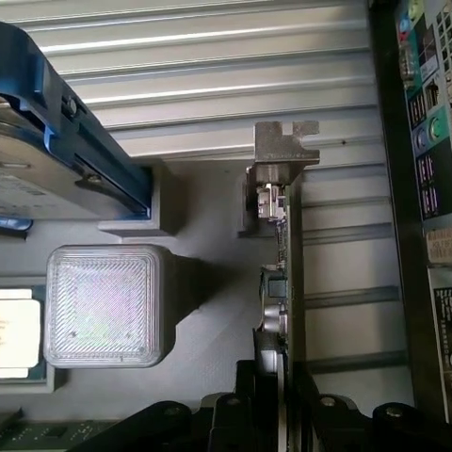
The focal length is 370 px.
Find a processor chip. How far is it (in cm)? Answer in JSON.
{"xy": [2, 327], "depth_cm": 20.7}
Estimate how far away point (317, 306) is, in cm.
22.5
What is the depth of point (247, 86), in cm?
24.0
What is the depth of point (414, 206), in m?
0.21
